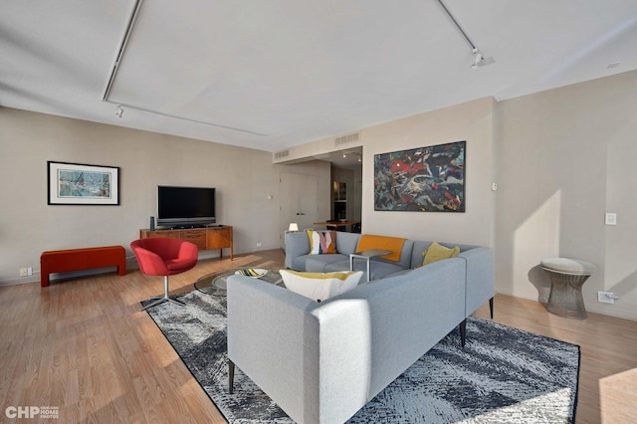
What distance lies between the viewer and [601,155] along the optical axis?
3014mm

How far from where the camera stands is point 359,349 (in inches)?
48.0

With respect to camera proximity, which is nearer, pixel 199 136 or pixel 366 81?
pixel 366 81

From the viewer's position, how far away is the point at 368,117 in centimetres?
438

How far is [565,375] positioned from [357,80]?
3.25m

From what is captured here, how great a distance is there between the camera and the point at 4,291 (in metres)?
3.74

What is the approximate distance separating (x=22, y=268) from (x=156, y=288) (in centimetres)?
227

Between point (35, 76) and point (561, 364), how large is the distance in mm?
5877

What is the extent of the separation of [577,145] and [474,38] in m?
2.09

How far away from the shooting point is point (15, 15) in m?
2.01

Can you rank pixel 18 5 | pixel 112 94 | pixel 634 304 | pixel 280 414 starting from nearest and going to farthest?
1. pixel 280 414
2. pixel 18 5
3. pixel 634 304
4. pixel 112 94

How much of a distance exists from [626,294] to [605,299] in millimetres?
179

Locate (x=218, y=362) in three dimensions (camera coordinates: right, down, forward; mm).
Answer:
(-786, 1186, 2072)

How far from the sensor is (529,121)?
11.4 feet

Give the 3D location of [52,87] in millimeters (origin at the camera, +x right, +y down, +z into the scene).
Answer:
(-3319, -1557, 3285)

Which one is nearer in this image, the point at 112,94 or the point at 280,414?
the point at 280,414

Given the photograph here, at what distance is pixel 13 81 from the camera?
3.12 meters

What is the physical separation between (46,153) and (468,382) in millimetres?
6350

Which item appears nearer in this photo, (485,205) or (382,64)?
(382,64)

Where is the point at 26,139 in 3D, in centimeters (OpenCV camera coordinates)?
(-455, -113, 411)

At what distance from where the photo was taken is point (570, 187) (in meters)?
3.21

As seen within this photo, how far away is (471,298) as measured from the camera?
229 centimetres

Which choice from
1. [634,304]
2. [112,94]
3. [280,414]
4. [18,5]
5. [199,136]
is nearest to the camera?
[280,414]
